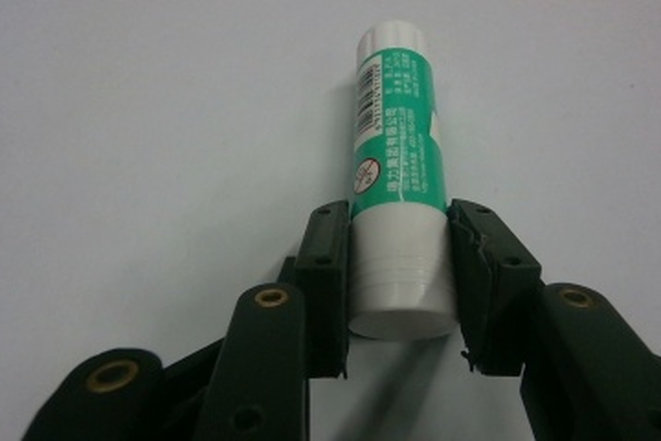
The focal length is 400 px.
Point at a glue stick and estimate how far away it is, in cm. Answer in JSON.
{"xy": [401, 282], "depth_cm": 7.4}
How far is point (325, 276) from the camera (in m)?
0.069
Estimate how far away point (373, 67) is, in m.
0.105
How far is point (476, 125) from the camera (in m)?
0.140
